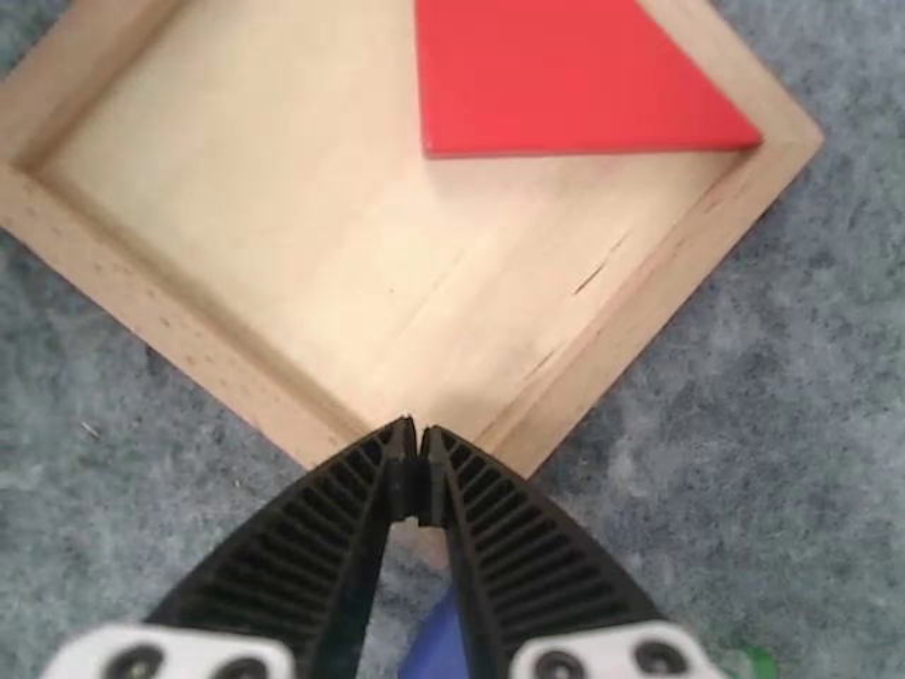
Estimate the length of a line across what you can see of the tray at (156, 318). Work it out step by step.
Actual size ~ 14.1 cm
Edges: (16, 237), (740, 237)
Size in pixels = 740 - 16 = 724 px
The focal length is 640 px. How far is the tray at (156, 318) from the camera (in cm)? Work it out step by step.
Distance from the camera = focal length * actual size / size in pixels = 640 * 14.1 / 724 = 12.5 cm
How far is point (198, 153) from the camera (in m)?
0.125
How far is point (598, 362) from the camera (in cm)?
13.3
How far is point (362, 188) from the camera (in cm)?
13.0
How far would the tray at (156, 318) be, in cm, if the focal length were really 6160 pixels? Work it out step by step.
Distance from the camera = focal length * actual size / size in pixels = 6160 * 14.1 / 724 = 120.0 cm
